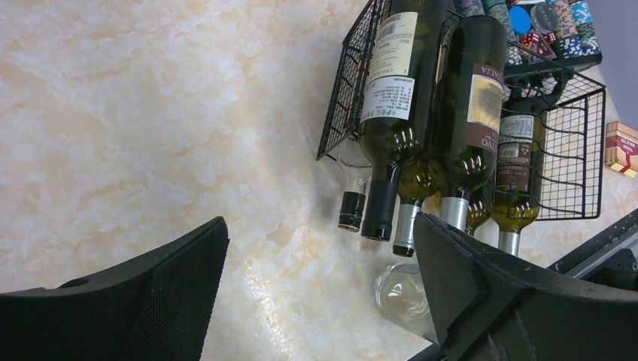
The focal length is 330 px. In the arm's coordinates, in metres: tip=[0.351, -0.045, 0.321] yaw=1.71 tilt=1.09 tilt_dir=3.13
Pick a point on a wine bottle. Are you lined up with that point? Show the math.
Wine bottle: pixel (402, 78)
Going straight down, the gripper lands at: (260, 238)
Offset right in the picture ≈ 0.117 m
Offset up in the picture ≈ 0.155 m
Picture right, in the arm's axes = (cos(yaw), sin(yaw)) = (cos(1.71), sin(1.71)) = (-0.139, 0.990)
Picture up, in the arm's axes = (-sin(yaw), cos(yaw)) = (-0.990, -0.139)
Move = offset right * picture right + offset up * picture up = 0.117 * (-0.139, 0.990) + 0.155 * (-0.990, -0.139) = (-0.170, 0.094) m
Target = tip + move = (0.351, -0.045) + (-0.170, 0.094) = (0.181, 0.049) m
Length of the move = sqrt((-0.170)^2 + 0.094^2) = 0.194 m
Lined up (within 0.02 m)? 0.194 >= 0.02, so no
